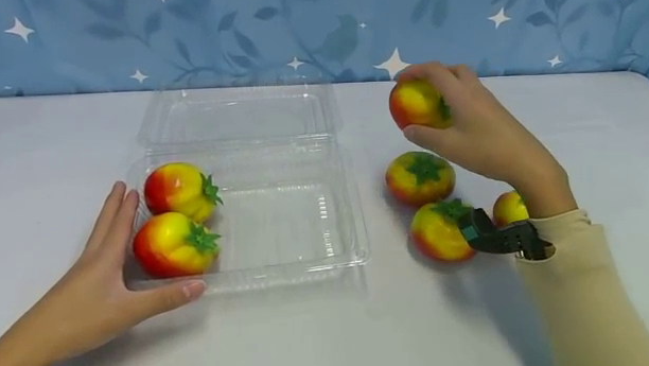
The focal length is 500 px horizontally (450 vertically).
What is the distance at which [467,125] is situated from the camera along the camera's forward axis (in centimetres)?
39.3

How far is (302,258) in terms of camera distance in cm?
52.3

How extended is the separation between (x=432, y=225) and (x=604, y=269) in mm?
167

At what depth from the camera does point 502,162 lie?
1.240 feet

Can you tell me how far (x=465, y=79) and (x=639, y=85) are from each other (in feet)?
1.55

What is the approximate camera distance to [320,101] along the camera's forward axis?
694mm

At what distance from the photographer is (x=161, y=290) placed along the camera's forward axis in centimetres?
43.0

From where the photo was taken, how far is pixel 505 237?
0.39 meters

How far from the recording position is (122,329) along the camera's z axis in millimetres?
416

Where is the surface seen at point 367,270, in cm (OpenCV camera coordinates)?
(4.5, 9.8, 51.2)

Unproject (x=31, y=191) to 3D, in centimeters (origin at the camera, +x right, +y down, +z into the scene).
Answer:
(-30.5, 0.8, 56.6)

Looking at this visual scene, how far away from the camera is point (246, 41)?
0.66 metres

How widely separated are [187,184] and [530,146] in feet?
1.06

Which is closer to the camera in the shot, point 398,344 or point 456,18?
point 398,344

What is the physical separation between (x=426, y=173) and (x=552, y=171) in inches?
6.88

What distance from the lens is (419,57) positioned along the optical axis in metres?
0.69

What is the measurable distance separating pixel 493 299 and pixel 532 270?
11.6 cm

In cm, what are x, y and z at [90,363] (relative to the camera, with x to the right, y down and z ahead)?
(-19.3, 16.7, 46.2)

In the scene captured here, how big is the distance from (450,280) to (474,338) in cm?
6.6
